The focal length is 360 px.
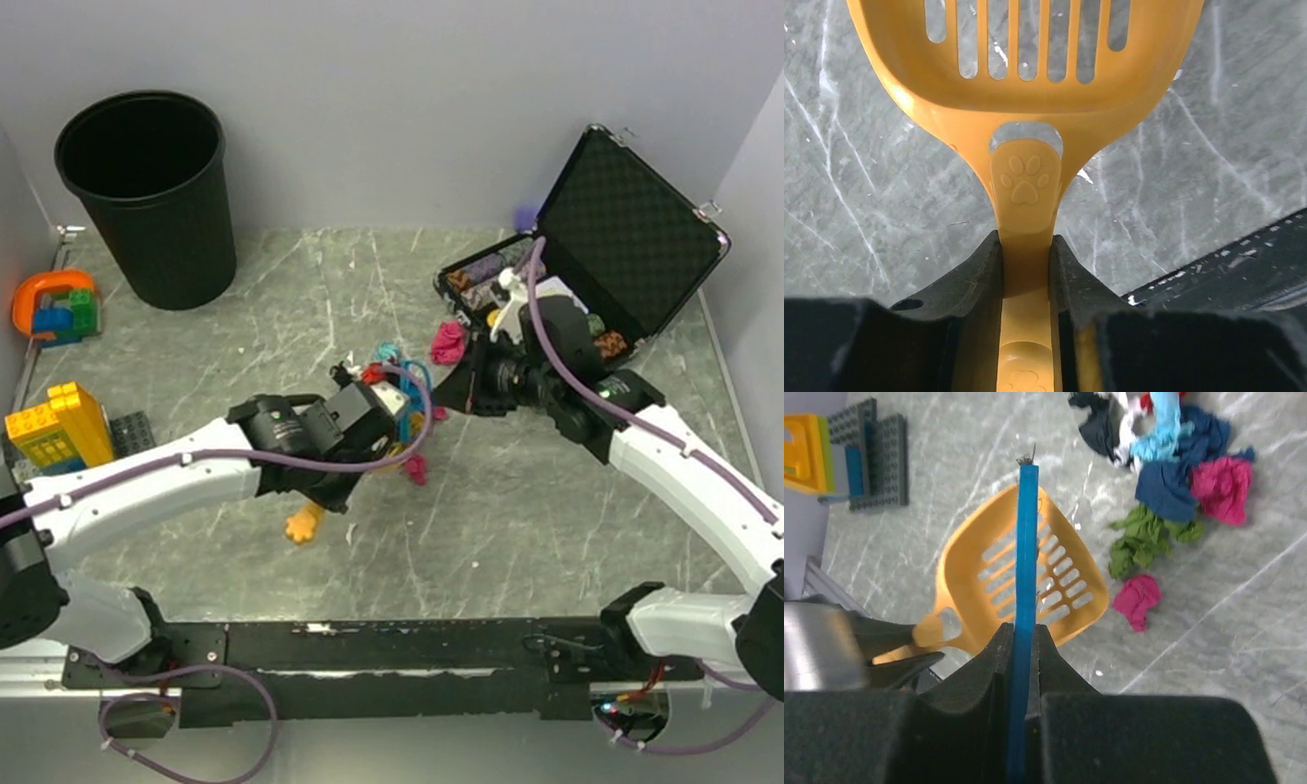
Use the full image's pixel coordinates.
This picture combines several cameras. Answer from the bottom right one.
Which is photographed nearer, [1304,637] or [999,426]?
[1304,637]

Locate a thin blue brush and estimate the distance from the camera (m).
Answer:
(1026, 539), 0.144 m

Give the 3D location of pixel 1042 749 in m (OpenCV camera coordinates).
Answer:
(0.000, 0.014, 0.031)

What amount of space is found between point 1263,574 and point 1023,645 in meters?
0.223

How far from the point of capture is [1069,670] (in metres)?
0.092

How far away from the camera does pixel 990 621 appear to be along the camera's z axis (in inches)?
10.77

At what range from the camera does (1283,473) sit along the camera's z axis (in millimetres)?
251

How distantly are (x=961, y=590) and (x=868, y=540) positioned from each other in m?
0.383

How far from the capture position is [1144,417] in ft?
1.002

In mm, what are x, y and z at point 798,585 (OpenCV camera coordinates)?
(-500, -4, 704)

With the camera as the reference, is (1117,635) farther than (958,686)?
Yes

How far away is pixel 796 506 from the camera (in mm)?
639

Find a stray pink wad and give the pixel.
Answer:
[1137, 601]

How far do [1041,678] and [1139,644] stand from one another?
246 mm

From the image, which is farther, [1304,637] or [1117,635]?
[1117,635]

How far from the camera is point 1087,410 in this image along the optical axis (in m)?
0.334

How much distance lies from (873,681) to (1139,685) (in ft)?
0.714

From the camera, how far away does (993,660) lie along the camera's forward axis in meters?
0.099

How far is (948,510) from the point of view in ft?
1.486
